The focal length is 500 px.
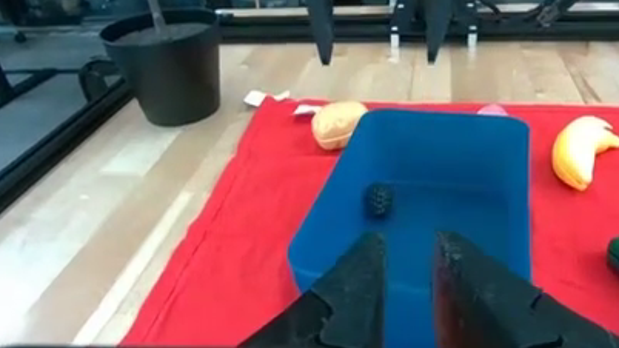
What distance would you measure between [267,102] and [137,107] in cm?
15.4

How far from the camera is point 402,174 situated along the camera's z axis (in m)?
0.411

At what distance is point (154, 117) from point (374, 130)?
0.266 m

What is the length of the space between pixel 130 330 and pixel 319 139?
0.227 metres

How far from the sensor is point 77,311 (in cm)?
34.2

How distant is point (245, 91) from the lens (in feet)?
2.009

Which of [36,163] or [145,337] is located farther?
[36,163]

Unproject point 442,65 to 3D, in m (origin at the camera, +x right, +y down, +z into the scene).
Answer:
(0.169, -0.138, 0.616)

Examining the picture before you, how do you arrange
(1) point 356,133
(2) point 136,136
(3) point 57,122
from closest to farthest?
(1) point 356,133 < (2) point 136,136 < (3) point 57,122

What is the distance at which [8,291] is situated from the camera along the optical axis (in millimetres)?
367

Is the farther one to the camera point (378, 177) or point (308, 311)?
point (378, 177)

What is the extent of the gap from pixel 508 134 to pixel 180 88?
1.082 feet

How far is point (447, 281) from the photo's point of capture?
3.43 inches

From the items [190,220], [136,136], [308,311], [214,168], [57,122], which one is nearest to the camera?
[308,311]

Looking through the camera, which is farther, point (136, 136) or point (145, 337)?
point (136, 136)

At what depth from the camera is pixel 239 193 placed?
433mm

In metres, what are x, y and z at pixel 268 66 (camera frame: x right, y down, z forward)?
(-0.052, -0.142, 0.668)

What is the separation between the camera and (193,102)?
1.770 feet

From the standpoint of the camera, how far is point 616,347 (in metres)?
0.056

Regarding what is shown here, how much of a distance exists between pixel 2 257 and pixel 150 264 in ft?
0.389

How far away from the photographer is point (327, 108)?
47.6cm

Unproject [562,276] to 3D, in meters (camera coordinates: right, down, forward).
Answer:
(0.164, 0.066, 0.307)

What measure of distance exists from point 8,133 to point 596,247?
263.7 cm
